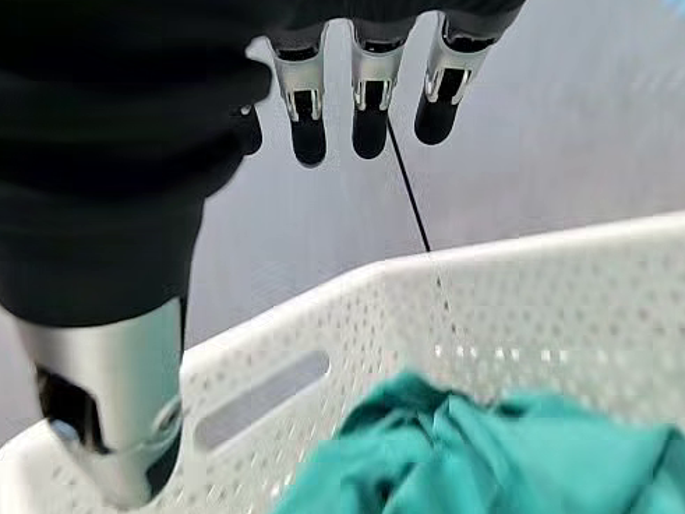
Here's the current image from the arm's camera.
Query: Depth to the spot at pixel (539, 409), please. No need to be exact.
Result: 19 centimetres
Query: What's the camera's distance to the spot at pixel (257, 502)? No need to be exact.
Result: 24 centimetres
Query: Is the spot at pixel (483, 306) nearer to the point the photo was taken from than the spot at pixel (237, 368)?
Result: No
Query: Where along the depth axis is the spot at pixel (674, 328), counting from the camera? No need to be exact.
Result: 26 centimetres
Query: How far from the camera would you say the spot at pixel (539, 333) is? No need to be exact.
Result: 30 centimetres
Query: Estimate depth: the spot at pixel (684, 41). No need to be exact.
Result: 37 centimetres
